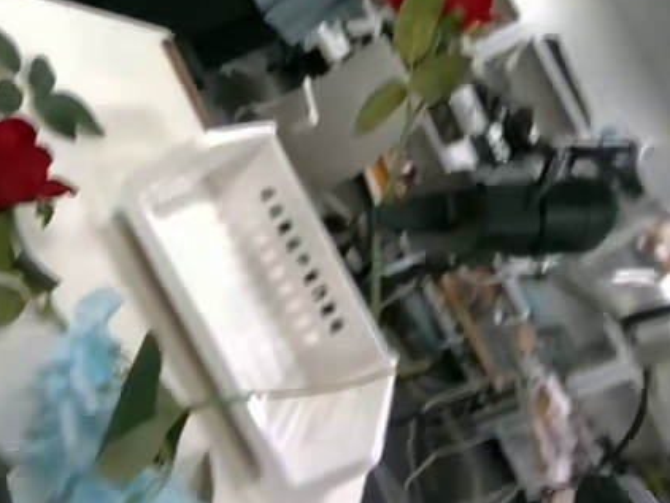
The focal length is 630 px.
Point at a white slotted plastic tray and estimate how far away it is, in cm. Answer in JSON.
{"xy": [245, 289], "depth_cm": 78.5}
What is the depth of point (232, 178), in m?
0.834
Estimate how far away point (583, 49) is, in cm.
501.1
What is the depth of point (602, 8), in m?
4.959
